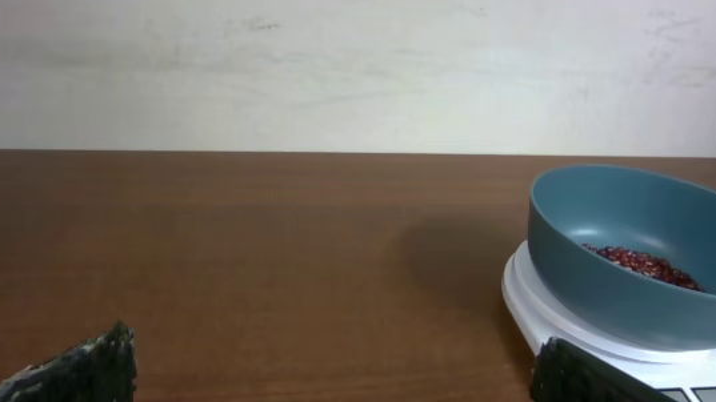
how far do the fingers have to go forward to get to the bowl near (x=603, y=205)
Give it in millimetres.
265mm from the fingertips.
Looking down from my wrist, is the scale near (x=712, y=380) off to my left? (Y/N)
N.
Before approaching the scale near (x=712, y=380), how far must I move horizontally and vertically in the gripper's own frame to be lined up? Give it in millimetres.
Move the gripper 241mm right and 152mm down.
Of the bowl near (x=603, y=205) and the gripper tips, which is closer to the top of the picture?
The bowl near (x=603, y=205) is nearer the top of the picture than the gripper tips.
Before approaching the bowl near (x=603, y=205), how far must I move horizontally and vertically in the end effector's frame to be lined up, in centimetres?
Shift 22.6cm right and 9.2cm down.
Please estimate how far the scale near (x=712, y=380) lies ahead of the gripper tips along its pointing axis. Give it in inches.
The scale near (x=712, y=380) is 5.1in ahead.
